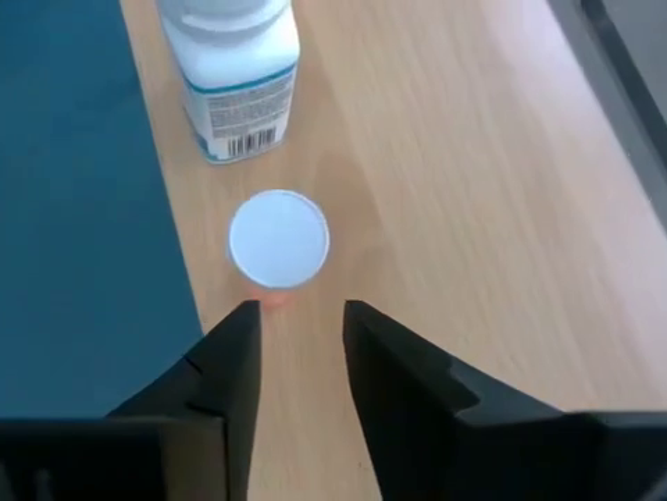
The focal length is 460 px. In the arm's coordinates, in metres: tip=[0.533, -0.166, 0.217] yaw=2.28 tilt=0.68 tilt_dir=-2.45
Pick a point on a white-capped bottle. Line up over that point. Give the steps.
White-capped bottle: at (234, 41)
Spot straight below the gripper: (294, 351)
Offset right in the picture ~ -0.021 m
Offset up in the picture ~ 0.076 m
Picture right, in the arm's axes = (cos(yaw), sin(yaw)) = (cos(2.28), sin(2.28)) = (-0.651, 0.759)
Picture up, in the arm's axes = (-sin(yaw), cos(yaw)) = (-0.759, -0.651)
Move = offset right * picture right + offset up * picture up = -0.021 * (-0.651, 0.759) + 0.076 * (-0.759, -0.651) = (-0.044, -0.065) m
New position = tip + move = (0.533, -0.166) + (-0.044, -0.065) = (0.489, -0.231) m
Distance to move = sqrt((-0.044)**2 + (-0.065)**2) = 0.078 m
Lined up to begin with (within 0.02 m)? 0.078 >= 0.02, so no
